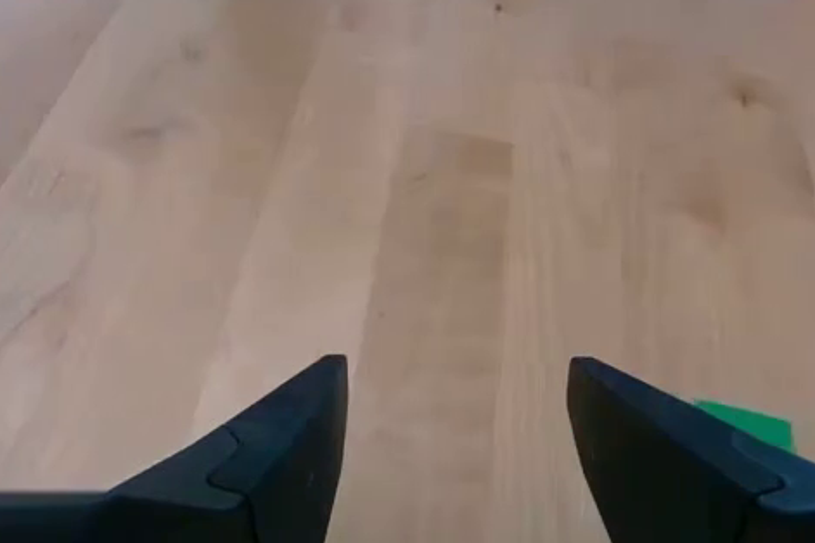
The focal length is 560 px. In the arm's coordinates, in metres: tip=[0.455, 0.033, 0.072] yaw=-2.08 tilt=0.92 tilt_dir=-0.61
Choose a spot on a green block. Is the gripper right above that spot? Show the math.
Green block: at (767, 424)
Going straight down, the gripper lands at: (411, 481)
Error right in the picture: about 0.107 m
Error up in the picture: about 0.015 m
Picture right, in the arm's axes = (cos(yaw), sin(yaw)) = (cos(-2.08), sin(-2.08)) = (-0.487, -0.873)
Picture up, in the arm's axes = (-sin(yaw), cos(yaw)) = (0.873, -0.487)
Move = error right * picture right + error up * picture up = 0.107 * (-0.487, -0.873) + 0.015 * (0.873, -0.487) = (-0.039, -0.101) m
Target = tip + move = (0.455, 0.033) + (-0.039, -0.101) = (0.416, -0.068) m
Length of the move = sqrt((-0.039)^2 + (-0.101)^2) = 0.108 m
Lined up (within 0.02 m)? 0.108 >= 0.02, so no
